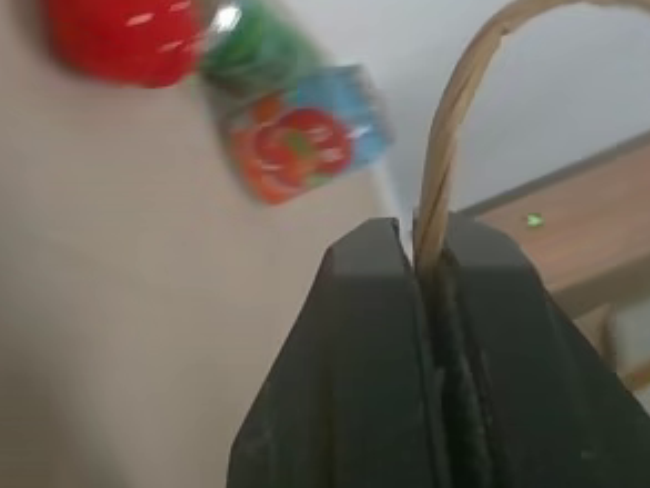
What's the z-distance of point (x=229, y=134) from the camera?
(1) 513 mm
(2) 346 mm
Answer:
(1) 513 mm
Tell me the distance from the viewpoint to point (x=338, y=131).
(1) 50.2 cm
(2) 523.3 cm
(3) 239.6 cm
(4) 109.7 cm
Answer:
(1) 50.2 cm
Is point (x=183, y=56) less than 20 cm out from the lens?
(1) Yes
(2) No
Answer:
(2) No
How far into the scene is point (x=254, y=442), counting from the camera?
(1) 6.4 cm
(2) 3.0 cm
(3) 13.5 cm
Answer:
(1) 6.4 cm
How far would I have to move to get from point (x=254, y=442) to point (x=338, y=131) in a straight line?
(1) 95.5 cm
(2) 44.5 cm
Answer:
(2) 44.5 cm
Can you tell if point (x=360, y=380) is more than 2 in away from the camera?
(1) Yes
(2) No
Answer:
(1) Yes
